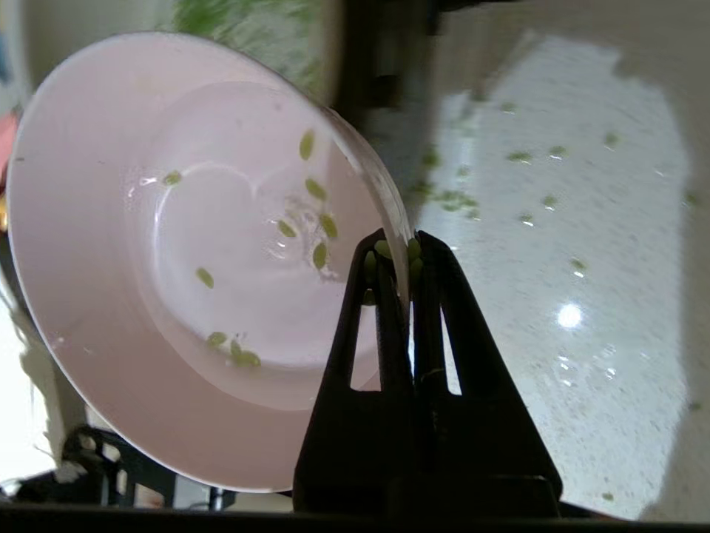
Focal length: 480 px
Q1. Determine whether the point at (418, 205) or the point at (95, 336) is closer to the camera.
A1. the point at (95, 336)

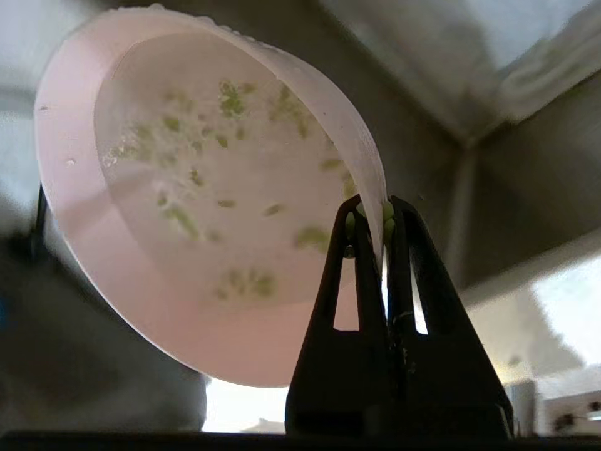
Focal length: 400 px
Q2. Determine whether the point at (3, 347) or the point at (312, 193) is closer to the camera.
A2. the point at (312, 193)

